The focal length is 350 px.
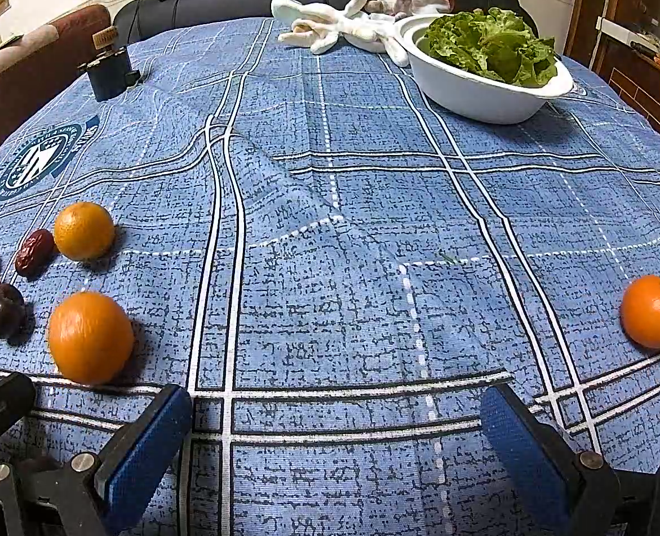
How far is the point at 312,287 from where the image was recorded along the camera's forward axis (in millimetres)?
140

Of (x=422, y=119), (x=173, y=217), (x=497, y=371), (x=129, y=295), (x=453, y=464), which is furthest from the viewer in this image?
(x=422, y=119)

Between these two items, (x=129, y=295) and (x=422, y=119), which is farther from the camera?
(x=422, y=119)

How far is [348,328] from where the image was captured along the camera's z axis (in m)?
0.129

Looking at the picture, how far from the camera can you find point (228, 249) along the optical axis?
156mm

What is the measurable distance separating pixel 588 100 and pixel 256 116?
376 millimetres

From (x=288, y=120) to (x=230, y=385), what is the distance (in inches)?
7.26

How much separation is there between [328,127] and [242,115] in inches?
2.85

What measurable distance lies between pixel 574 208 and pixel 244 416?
0.692 feet

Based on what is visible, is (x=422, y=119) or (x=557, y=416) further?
(x=422, y=119)

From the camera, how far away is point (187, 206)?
0.584 feet

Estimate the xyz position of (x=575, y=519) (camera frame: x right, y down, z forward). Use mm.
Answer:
(48, 48, 41)

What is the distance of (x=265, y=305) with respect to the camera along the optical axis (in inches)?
5.35

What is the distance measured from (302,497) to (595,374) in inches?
4.90

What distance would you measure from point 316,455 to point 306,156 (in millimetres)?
163

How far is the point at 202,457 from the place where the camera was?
0.097 meters

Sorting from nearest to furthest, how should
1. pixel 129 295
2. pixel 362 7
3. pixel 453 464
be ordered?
pixel 453 464
pixel 129 295
pixel 362 7

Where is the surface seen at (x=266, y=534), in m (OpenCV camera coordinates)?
(-0.020, 0.080, 0.081)

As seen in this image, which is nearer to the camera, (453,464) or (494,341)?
(453,464)

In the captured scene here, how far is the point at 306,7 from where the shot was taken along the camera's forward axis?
1.138ft

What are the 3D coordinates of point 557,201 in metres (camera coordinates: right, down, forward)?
(0.139, -0.043, 0.178)

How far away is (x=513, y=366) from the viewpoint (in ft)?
0.378

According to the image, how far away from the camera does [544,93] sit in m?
0.183
